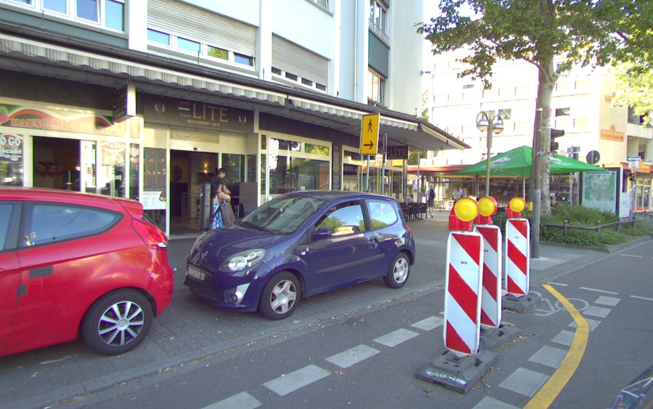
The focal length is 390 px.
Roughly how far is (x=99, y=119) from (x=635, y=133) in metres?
39.9

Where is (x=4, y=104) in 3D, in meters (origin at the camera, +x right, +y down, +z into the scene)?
(-6.13, -1.82, 7.30)

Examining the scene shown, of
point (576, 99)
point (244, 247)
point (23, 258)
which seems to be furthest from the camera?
point (576, 99)

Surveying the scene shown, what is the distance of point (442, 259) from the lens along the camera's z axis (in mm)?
8513

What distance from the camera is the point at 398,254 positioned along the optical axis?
6.26m

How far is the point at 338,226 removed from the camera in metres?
6.13

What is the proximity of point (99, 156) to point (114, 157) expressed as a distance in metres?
0.30

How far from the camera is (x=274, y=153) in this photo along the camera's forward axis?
12090 millimetres

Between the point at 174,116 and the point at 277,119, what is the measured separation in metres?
3.19

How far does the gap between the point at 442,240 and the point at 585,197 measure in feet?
29.3

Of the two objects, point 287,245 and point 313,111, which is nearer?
point 287,245

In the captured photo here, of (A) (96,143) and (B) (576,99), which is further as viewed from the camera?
(B) (576,99)

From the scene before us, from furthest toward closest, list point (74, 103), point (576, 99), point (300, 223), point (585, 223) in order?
1. point (576, 99)
2. point (585, 223)
3. point (74, 103)
4. point (300, 223)

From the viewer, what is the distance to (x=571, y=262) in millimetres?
8528

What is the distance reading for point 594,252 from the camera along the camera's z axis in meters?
9.90

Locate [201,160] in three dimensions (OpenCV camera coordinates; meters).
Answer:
(-5.37, -1.82, 16.63)

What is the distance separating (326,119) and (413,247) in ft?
22.5

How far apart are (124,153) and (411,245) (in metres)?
6.62

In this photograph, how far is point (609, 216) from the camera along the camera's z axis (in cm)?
1396

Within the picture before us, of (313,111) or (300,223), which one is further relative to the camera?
(313,111)

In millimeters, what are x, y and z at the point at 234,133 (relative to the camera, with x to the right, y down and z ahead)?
(-2709, -1996, 11388)

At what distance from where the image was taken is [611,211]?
1404cm

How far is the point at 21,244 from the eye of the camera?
3.04m
